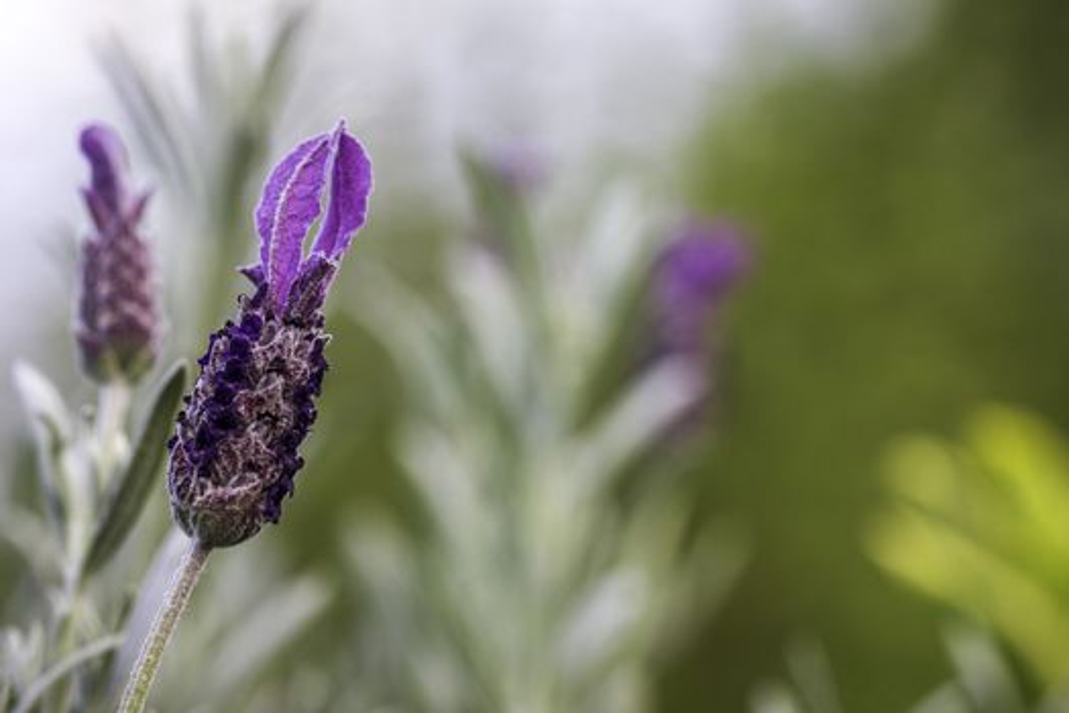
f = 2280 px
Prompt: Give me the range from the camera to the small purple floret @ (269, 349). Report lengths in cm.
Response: 21.7 cm

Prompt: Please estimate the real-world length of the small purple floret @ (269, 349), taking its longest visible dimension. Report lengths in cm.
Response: 4.2 cm

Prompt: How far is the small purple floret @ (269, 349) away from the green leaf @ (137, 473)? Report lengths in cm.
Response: 4.7 cm

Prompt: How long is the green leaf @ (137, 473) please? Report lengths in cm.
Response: 2.6 cm

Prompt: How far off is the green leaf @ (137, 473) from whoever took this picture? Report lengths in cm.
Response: 25.7 cm

